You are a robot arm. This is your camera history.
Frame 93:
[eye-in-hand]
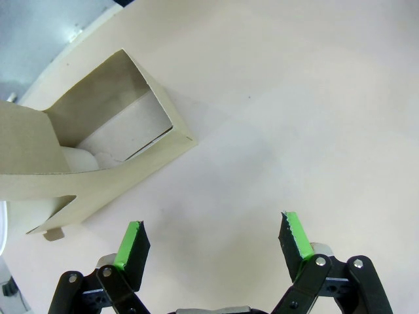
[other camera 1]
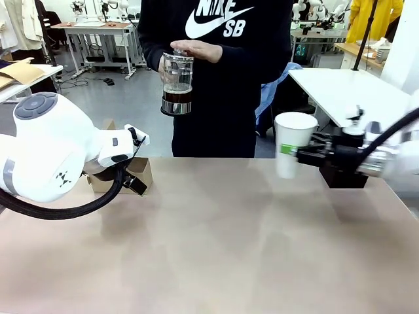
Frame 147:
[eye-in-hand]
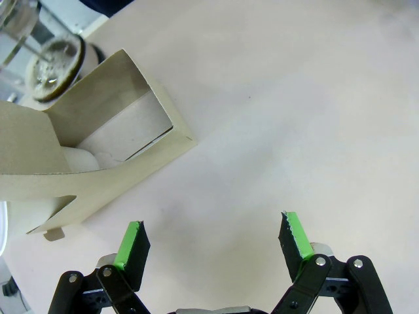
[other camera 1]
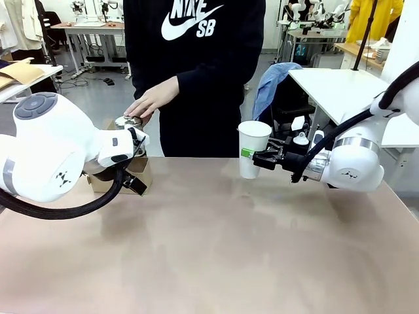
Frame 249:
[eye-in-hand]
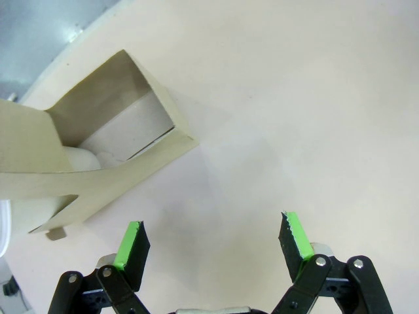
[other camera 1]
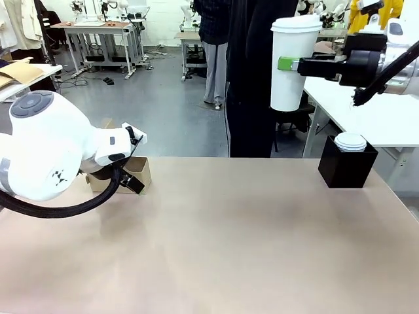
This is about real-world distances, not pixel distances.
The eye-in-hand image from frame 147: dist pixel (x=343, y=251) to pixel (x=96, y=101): 30.5 cm.
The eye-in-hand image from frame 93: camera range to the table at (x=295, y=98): 23.5 cm.
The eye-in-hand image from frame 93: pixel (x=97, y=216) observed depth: 25.4 cm.
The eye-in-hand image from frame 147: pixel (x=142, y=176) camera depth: 23.7 cm.
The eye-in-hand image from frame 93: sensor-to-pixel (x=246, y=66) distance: 24.5 cm.
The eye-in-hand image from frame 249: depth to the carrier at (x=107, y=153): 25.9 cm.
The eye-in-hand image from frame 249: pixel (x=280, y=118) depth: 23.7 cm.
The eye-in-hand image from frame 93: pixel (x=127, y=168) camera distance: 18.1 cm.
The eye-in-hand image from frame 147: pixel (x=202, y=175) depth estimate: 24.2 cm.
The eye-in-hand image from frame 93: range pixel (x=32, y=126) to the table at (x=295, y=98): 24.5 cm.
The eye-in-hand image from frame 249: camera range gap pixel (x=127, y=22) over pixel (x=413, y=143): 6.1 cm.
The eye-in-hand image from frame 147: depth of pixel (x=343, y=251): 21.5 cm.
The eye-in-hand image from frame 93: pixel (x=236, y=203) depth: 23.5 cm.
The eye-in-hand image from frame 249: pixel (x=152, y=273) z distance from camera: 24.2 cm.
